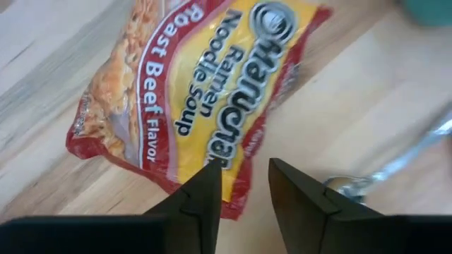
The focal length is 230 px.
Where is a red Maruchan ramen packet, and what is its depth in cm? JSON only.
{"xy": [191, 82], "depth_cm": 11.1}
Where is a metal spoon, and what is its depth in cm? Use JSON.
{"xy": [354, 187], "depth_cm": 15.8}
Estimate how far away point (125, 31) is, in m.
0.121
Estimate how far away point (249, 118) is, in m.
0.114
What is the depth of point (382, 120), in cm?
16.4
